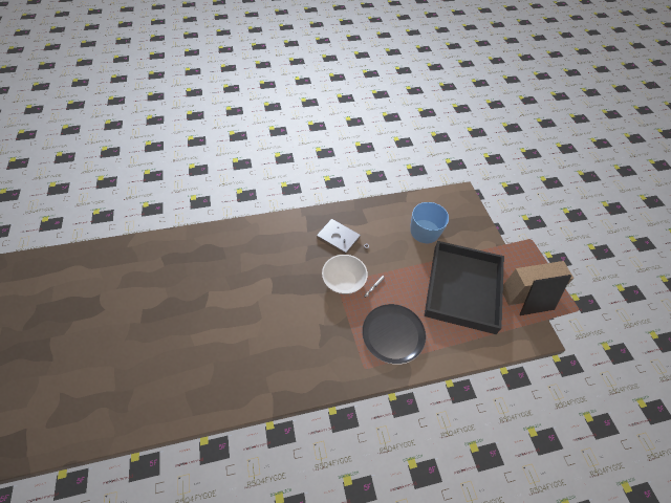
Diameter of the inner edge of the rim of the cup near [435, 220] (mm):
92
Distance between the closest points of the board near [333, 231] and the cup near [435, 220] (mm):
139
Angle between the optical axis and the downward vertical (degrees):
34
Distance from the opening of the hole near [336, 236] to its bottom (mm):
6
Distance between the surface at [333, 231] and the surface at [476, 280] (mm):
392
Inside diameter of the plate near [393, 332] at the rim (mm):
146
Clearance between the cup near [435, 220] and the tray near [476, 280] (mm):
13
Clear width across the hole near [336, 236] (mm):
25
